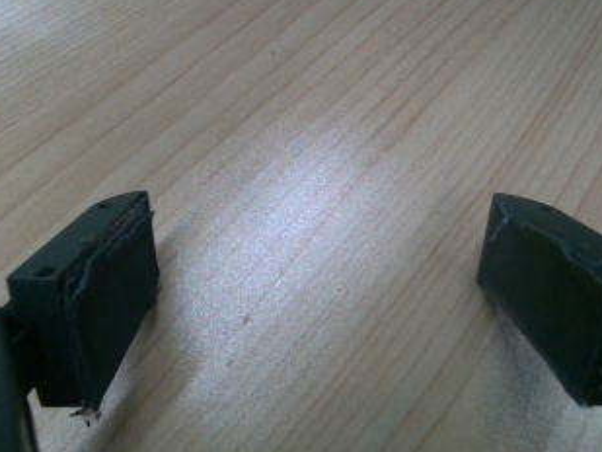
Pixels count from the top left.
Along the camera's viewing axis, the surface at (441, 232) is 11.1cm out.
The camera's distance to the surface at (402, 242) is greater than its distance to the surface at (112, 246) by 3.5cm.
The z-distance from the camera to the surface at (488, 20) is 14.4cm.
From the viewpoint of this photo, the surface at (601, 59) is 13.8cm away.
The camera's distance to the surface at (447, 193) comes out to 11.5cm.
Looking through the camera, the surface at (359, 217) is about 11.2cm away.
The direct distance between the surface at (402, 242) and the surface at (112, 246) works out to 6.9cm.
The vector from the surface at (488, 20) to the surface at (447, 193) has a length of 7.1cm.
